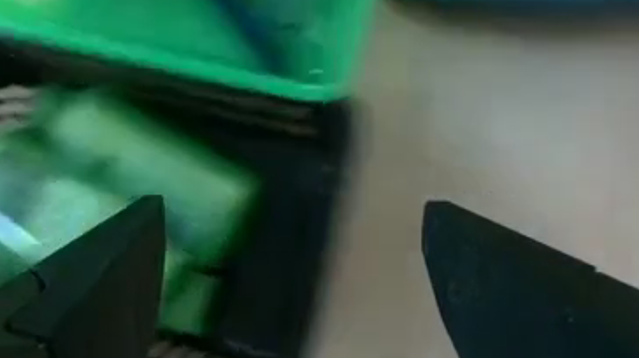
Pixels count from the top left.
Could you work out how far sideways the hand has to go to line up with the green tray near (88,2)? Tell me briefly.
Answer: Should be 7.7 cm to the left.
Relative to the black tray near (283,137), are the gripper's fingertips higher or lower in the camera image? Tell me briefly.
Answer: The gripper's fingertips are lower in the camera image.
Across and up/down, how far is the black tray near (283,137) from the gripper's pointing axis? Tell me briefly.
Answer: Move 0.5 cm to the right and 2.3 cm down.
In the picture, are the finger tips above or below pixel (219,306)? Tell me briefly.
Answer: The finger tips appear above pixel (219,306) in the picture.
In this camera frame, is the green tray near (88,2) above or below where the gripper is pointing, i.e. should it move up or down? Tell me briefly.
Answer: Should be up.
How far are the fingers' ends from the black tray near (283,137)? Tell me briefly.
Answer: It measures 10.7 cm.
